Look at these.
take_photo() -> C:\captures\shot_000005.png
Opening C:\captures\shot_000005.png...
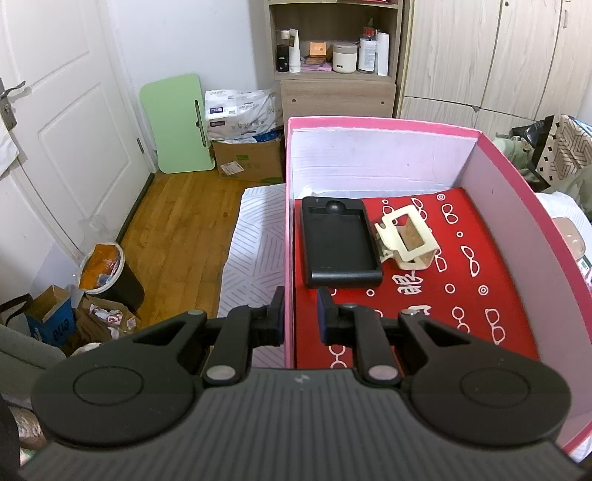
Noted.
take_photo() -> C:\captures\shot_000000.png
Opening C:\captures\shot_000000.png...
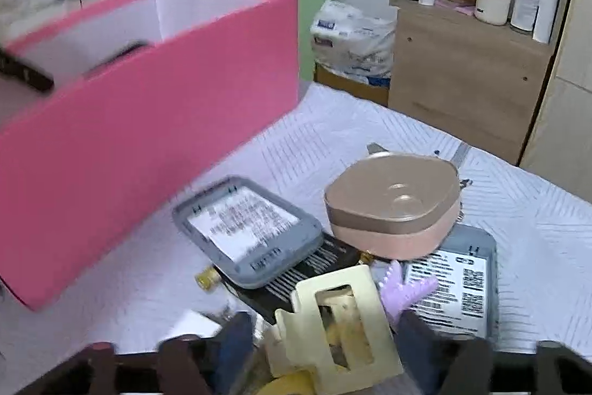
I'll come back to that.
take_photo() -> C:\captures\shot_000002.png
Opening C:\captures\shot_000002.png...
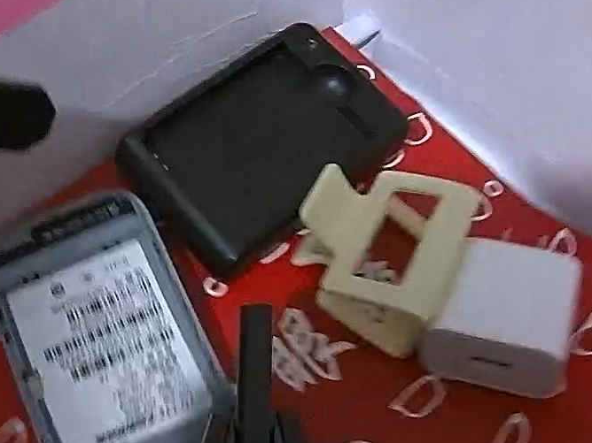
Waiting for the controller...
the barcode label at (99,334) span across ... 5 cm
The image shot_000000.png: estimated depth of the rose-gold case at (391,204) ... 22 cm
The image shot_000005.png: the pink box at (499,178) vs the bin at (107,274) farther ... the bin
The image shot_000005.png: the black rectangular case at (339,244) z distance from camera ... 23 cm
